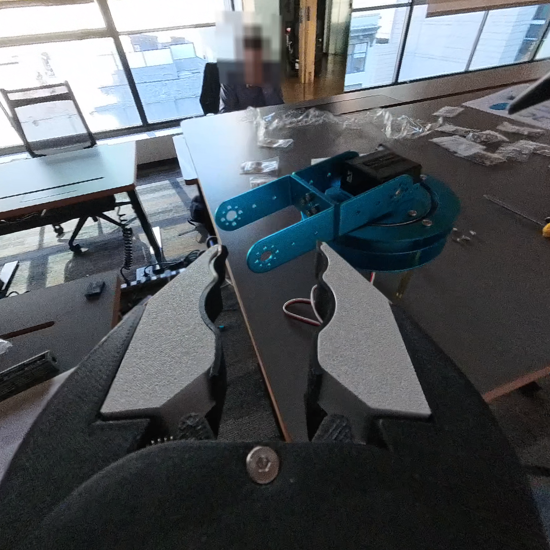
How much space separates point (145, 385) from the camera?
0.068 metres

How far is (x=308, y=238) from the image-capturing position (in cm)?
17.5

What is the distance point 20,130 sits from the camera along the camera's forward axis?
1964mm

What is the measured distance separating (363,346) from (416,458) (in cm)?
2.8

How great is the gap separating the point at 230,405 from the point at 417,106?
126.1cm

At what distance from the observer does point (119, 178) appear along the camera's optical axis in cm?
144.2

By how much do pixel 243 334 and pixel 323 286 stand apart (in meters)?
1.450

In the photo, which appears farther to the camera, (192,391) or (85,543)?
(192,391)

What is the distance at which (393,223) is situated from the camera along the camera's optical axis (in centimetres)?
19.6

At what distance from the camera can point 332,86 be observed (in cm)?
355.4

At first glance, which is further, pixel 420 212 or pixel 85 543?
pixel 420 212

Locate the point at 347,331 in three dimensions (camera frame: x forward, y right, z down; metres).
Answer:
(0.083, 0.022, 0.017)

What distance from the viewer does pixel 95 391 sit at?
0.067m

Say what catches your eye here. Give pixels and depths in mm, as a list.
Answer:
- blue turntable assembly (388,213): 205 mm
- dark table (478,316): 224 mm

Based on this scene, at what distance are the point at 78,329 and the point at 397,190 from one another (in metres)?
0.827

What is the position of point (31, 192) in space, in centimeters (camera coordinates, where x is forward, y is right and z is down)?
(139.0, -123.0, -42.1)

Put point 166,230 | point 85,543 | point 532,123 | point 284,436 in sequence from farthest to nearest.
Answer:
point 166,230 → point 532,123 → point 284,436 → point 85,543

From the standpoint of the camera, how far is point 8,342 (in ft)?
2.301
